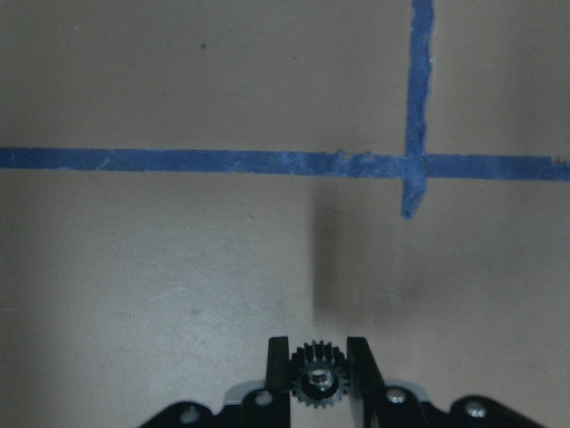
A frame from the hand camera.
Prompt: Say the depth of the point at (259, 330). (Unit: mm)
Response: It's roughly 191 millimetres from the lens.

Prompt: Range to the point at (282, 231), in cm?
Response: Maybe 18.6 centimetres.

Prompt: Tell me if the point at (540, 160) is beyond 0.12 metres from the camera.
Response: yes

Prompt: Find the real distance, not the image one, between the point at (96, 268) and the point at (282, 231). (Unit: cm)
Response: roughly 9.2 centimetres

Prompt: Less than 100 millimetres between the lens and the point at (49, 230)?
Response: no

